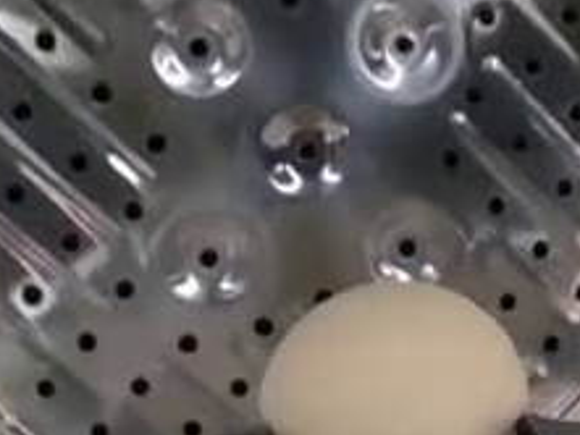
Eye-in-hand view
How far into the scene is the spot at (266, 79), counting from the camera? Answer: About 30.1 cm.
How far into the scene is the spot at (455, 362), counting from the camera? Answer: About 22.8 cm.
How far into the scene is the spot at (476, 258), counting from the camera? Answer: About 30.6 cm.
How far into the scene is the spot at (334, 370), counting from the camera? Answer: About 23.0 cm.
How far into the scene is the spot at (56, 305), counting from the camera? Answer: About 30.7 cm.
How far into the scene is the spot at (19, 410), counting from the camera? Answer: About 30.7 cm.
